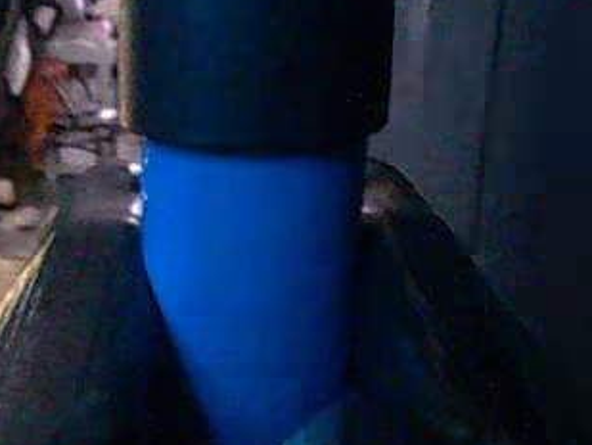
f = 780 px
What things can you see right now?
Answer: I can see a smooth blue object, a dark cylinder-like part above it, dark shapes on both sides, a grey surface behind and some blurry clutter at the left.
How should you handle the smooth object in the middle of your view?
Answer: I should close on it gently and evenly, since I can't tell what it is made of.
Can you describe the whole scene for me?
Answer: The view is dim and blurry, with a bright blue object filling the middle below a wide dark part. Dark shapes sit to either side of it. Behind are a plain greyish surface on the right and a jumble of pale and reddish-orange things on the left.
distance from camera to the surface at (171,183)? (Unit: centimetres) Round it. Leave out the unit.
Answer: 7
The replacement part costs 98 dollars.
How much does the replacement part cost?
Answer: 98 dollars
